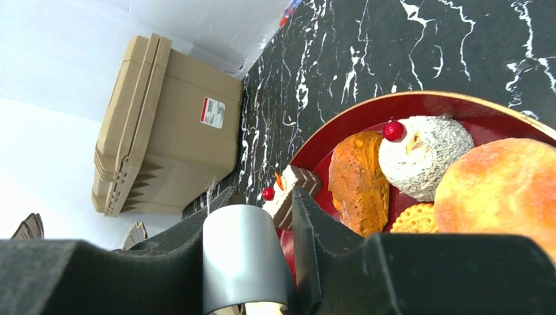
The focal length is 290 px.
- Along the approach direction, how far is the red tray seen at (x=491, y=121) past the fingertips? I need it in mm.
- about 31 mm
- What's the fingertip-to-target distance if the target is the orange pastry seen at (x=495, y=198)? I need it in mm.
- about 106 mm
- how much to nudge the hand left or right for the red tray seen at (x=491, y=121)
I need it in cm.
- 12.5 cm to the right
